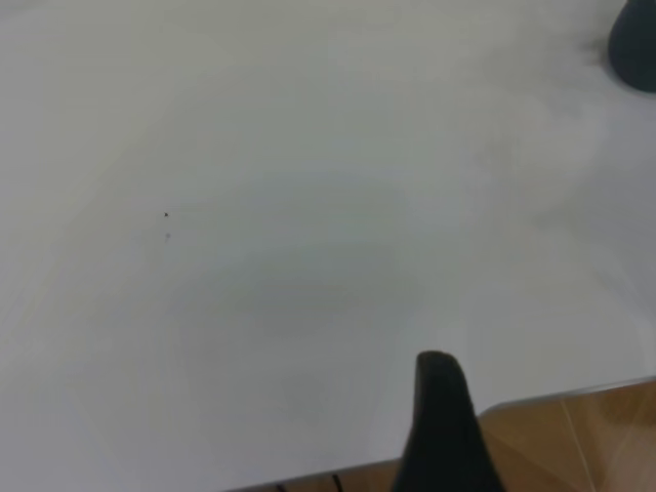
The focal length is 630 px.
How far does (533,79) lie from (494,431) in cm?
115.5

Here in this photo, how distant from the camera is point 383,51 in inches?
24.29

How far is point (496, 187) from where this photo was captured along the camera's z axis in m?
0.545

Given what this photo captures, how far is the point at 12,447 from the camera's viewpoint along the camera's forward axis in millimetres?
458

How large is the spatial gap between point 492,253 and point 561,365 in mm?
102

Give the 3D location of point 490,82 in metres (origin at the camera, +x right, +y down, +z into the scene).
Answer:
(0.147, -0.162, 0.596)

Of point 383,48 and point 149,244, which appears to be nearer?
point 149,244

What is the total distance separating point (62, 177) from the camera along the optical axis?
561mm

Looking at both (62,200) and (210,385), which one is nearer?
(210,385)

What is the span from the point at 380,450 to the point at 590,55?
1.995 ft

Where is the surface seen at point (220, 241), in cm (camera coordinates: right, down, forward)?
(-9.6, -1.0, 52.8)

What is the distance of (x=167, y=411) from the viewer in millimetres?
466

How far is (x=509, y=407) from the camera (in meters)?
0.460

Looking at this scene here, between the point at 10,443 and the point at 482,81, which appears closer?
the point at 10,443

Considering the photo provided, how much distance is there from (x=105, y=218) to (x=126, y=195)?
28 mm

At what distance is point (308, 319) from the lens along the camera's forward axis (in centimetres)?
49.5

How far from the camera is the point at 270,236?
52.9 centimetres
